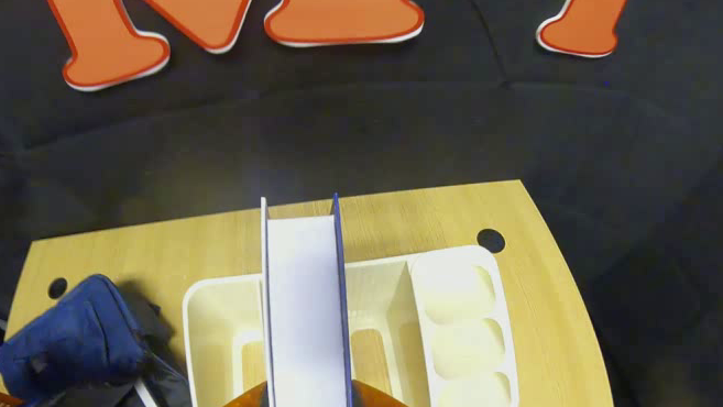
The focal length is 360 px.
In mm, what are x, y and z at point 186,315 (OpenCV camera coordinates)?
(-181, 132, 319)

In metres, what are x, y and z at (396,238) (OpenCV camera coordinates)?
(0.061, 0.066, 0.599)

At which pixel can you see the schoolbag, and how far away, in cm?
[69,345], 33.0 cm

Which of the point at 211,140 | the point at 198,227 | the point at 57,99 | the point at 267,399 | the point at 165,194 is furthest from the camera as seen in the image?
the point at 198,227

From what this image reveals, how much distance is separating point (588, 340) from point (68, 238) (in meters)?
1.040

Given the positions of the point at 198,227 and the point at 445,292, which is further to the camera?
the point at 198,227

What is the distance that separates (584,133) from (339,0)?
19.29 inches

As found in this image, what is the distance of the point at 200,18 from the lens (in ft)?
0.789

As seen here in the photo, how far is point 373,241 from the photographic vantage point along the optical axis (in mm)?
594

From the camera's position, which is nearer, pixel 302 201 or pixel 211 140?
pixel 211 140

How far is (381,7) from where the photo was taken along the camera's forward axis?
27.6 centimetres

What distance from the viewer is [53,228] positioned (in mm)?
487

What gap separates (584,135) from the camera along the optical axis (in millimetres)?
529

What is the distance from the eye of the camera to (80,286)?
382 millimetres

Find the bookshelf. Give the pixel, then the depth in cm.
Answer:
[460,330], 33.8 cm

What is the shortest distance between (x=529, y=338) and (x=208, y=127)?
0.574 meters

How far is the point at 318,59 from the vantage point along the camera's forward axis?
326 millimetres

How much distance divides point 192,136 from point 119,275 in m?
0.360

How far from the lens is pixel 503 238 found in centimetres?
60.4
